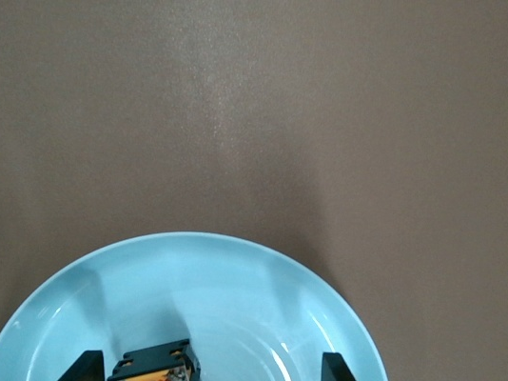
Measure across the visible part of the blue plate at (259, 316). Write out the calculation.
Physical size ≈ 16.1 cm
Edge pixels: (11, 318), (382, 367)
Size in pixels = √((382 - 11)² + (367 - 318)²) = 374 px
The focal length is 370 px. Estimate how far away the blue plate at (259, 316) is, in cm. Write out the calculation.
Depth = focal length × physical size / size in pixels = 370 × 16.1 / 374 = 15.9 cm
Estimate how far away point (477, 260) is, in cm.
18.1
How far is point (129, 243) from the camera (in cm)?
15.4
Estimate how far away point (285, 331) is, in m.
0.175
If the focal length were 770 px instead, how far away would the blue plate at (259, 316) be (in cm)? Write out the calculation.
Depth = focal length × physical size / size in pixels = 770 × 16.1 / 374 = 33.1 cm
